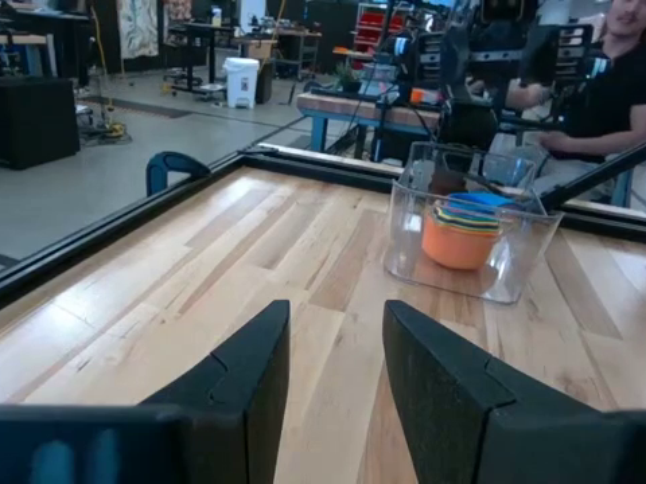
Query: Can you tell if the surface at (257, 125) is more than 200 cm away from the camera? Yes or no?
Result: Yes
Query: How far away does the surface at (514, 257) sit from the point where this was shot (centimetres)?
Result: The depth is 44.5 cm.
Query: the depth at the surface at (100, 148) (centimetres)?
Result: I'd estimate 353.3 cm.
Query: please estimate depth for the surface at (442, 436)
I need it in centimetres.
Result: Somewhere near 7.4 cm.
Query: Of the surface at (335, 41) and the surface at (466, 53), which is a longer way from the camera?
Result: It's the surface at (335, 41).
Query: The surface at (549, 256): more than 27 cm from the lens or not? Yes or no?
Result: Yes
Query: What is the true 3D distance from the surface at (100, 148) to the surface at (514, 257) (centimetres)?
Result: Roughly 378.8 cm.
